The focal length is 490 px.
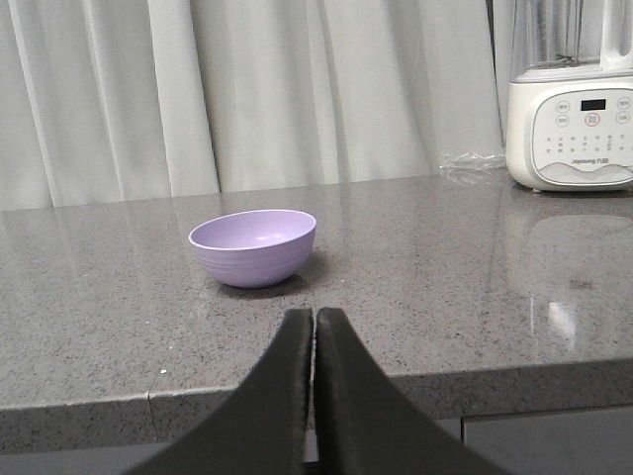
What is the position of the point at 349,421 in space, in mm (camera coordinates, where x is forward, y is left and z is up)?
(72, -5, -29)

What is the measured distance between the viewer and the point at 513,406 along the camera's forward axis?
0.356 m

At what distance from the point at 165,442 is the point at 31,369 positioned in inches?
5.16

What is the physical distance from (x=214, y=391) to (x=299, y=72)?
693mm

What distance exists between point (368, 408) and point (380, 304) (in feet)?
1.247

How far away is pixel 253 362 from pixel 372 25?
70.0 cm

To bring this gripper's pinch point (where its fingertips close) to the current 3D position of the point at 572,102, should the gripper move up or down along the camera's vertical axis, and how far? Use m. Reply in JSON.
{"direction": "up", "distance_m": 0.195}

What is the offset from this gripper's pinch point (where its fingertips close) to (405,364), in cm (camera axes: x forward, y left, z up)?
(23.7, -6.4, -7.2)

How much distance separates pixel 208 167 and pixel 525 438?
0.726 meters

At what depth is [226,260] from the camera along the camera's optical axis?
0.458 meters

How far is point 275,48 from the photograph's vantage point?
897 mm

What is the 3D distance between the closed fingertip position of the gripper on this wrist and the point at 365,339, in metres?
0.282

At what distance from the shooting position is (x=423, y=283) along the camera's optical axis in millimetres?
484

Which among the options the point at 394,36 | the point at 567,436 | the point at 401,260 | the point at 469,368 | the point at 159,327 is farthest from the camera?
the point at 394,36

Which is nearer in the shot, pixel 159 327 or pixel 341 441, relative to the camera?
pixel 341 441

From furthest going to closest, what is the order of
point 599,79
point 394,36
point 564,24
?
point 394,36 > point 564,24 > point 599,79

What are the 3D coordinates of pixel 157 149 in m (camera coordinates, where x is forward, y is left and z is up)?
(0.944, 0.301, 0.142)

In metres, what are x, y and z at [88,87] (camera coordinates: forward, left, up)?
(0.916, 0.418, 0.253)

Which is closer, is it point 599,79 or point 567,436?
point 567,436

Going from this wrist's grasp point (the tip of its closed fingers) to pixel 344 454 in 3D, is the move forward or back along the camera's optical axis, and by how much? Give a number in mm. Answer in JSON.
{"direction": "back", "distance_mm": 57}

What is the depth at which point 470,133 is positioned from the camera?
95.5 centimetres

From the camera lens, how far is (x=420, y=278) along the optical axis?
1.621 feet

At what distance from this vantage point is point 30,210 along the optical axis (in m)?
0.952

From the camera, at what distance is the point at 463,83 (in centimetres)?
92.9

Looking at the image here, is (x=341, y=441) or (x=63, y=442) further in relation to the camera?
(x=63, y=442)

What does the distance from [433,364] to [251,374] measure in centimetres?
29.4

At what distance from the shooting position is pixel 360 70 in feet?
2.995
